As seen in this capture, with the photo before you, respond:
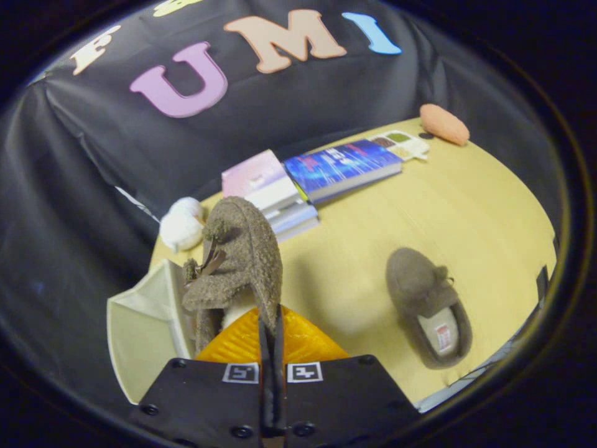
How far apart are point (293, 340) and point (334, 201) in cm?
40.9

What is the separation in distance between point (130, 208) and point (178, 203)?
36.3 cm

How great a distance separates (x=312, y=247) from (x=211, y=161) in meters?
0.561

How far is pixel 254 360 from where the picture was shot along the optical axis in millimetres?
70

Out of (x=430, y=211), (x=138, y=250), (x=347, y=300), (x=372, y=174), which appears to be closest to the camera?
(x=347, y=300)

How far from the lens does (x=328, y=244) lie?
399 mm

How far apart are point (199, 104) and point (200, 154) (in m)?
0.226

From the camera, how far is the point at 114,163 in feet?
1.713

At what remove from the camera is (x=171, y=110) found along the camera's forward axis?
48.9 cm

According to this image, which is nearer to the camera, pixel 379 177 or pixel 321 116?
pixel 379 177

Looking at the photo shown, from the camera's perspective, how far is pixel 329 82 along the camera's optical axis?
0.543 m

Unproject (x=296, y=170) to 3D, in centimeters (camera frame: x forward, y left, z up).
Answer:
(48.2, 0.3, 15.0)

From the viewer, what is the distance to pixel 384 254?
0.347 metres

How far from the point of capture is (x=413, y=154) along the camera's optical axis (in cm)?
48.1

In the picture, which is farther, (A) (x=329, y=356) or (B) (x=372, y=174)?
(B) (x=372, y=174)

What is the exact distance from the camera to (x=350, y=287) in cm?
32.7

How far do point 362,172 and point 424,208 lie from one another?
164 millimetres

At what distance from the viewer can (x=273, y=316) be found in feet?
0.370

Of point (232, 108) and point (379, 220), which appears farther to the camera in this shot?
point (232, 108)

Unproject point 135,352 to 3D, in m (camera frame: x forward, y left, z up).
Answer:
(0.204, 0.288, -0.271)

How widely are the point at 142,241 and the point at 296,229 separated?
2.225ft

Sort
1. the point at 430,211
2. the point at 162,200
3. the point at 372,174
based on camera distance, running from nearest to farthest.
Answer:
the point at 430,211 → the point at 372,174 → the point at 162,200

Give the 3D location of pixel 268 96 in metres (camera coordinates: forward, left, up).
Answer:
(0.553, 0.084, 0.495)
